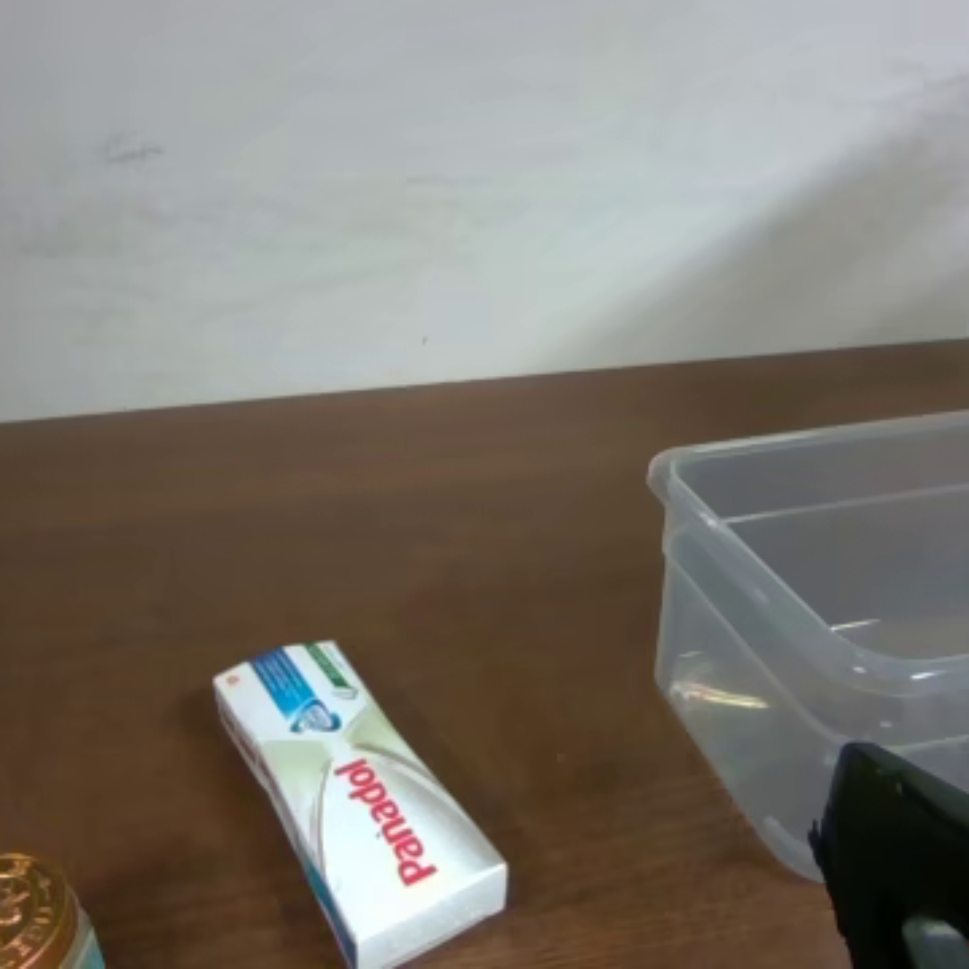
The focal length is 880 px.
If you cut the photo in half but wanted to keep the gold-capped jar at [25, 919], which half would you keep, right or left?
[1] right [2] left

2

Is more or less of the gold-capped jar at [25, 919] found on the photo's right half than on its left half?
[1] less [2] more

1

